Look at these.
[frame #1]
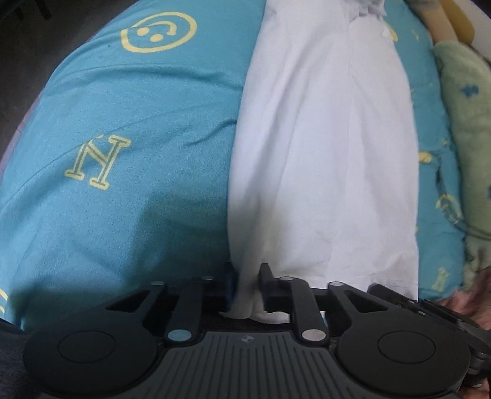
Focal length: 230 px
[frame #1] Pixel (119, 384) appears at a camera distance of 3.8 centimeters.
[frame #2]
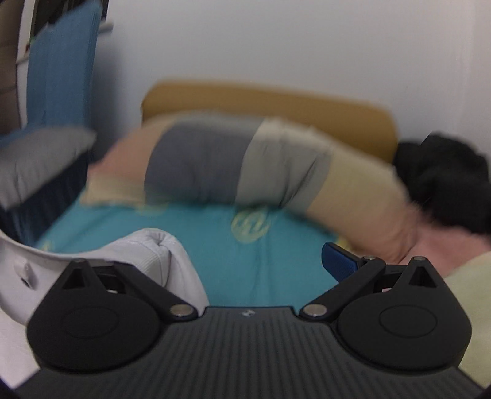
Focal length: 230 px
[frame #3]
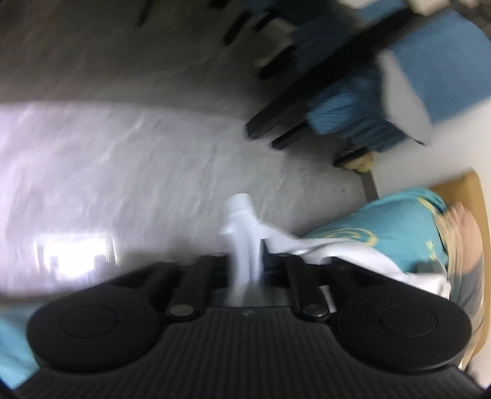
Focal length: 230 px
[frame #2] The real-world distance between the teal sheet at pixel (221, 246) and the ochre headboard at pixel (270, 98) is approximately 46.3 centimeters.
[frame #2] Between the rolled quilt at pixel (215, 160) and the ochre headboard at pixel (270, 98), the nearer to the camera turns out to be the rolled quilt.
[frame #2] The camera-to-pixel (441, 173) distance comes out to 34.3 centimeters.
